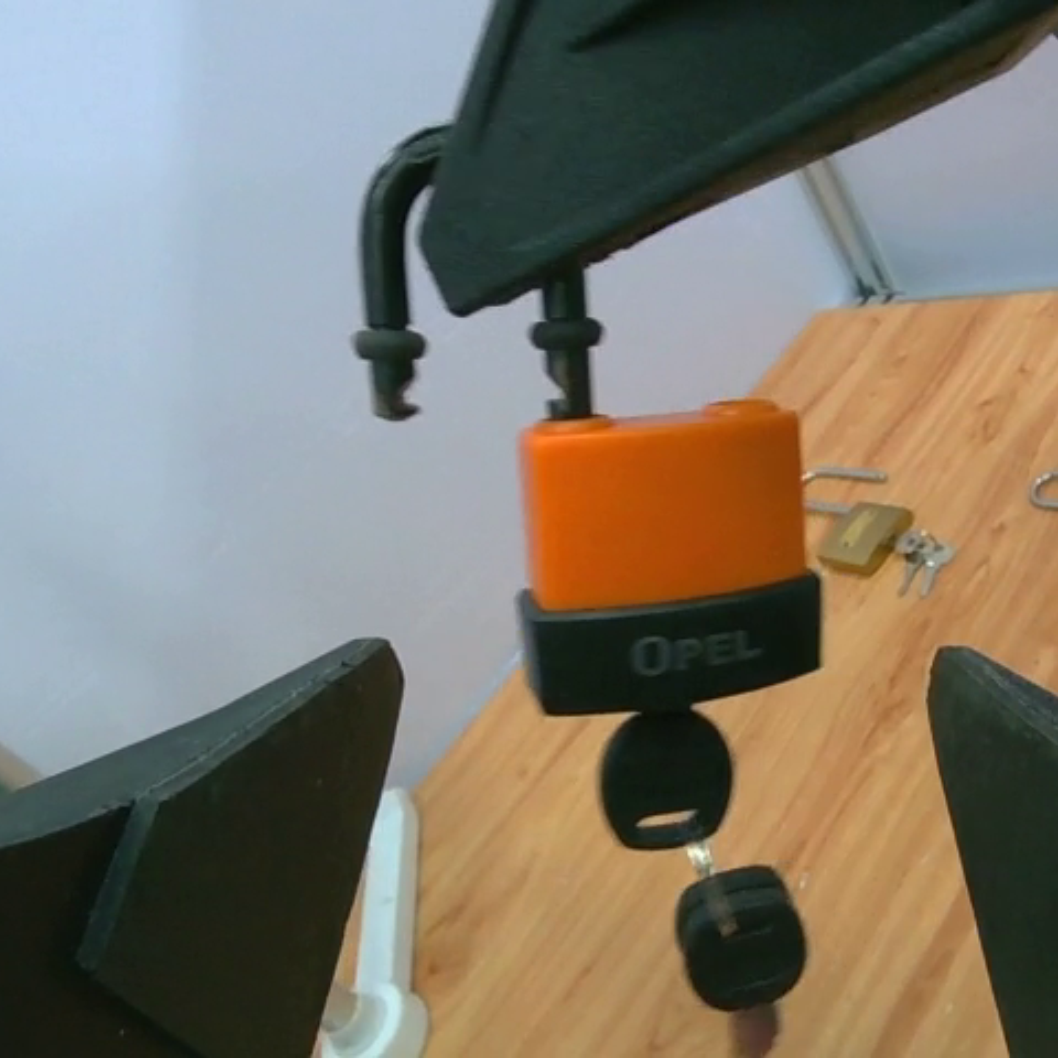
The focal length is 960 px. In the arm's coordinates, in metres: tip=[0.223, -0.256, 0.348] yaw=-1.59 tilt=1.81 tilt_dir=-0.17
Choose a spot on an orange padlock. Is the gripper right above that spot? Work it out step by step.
Orange padlock: at (664, 519)
Going straight down, the gripper lands at: (651, 657)
Error right in the picture ~ 0.015 m
Error up in the picture ~ -0.001 m
Picture right, in the arm's axes = (cos(yaw), sin(yaw)) = (cos(-1.59), sin(-1.59)) = (-0.019, -1.000)
Picture up, in the arm's axes = (-sin(yaw), cos(yaw)) = (1.000, -0.019)
Move = error right * picture right + error up * picture up = 0.015 * (-0.019, -1.000) + (-0.001) * (1.000, -0.019) = (-0.001, -0.015) m
Target = tip + move = (0.223, -0.256) + (-0.001, -0.015) = (0.222, -0.271) m
Distance to move = sqrt((-0.001)**2 + (-0.015)**2) = 0.015 m
Lined up (within 0.02 m)? 0.015 < 0.02, so yes
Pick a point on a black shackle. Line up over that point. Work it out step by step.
Black shackle: at (375, 265)
Going straight down, the gripper lands at: (651, 657)
Error right in the picture ~ -0.003 m
Error up in the picture ~ 0.016 m
Picture right, in the arm's axes = (cos(yaw), sin(yaw)) = (cos(-1.59), sin(-1.59)) = (-0.019, -1.000)
Picture up, in the arm's axes = (-sin(yaw), cos(yaw)) = (1.000, -0.019)
Move = error right * picture right + error up * picture up = -0.003 * (-0.019, -1.000) + 0.016 * (1.000, -0.019) = (0.016, 0.003) m
Target = tip + move = (0.223, -0.256) + (0.016, 0.003) = (0.239, -0.253) m
Distance to move = sqrt(0.016**2 + 0.003**2) = 0.016 m
Lined up already (within 0.02 m)? 0.016 < 0.02, so yes
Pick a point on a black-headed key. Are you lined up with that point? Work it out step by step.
Black-headed key: at (668, 776)
Going straight down, the gripper lands at: (651, 657)
Error right in the picture ~ -0.005 m
Error up in the picture ~ -0.012 m
Picture right, in the arm's axes = (cos(yaw), sin(yaw)) = (cos(-1.59), sin(-1.59)) = (-0.019, -1.000)
Picture up, in the arm's axes = (-sin(yaw), cos(yaw)) = (1.000, -0.019)
Move = error right * picture right + error up * picture up = -0.005 * (-0.019, -1.000) + (-0.012) * (1.000, -0.019) = (-0.012, 0.005) m
Target = tip + move = (0.223, -0.256) + (-0.012, 0.005) = (0.211, -0.251) m
Distance to move = sqrt((-0.012)**2 + 0.005**2) = 0.013 m
Lined up (within 0.02 m)? 0.013 < 0.02, so yes
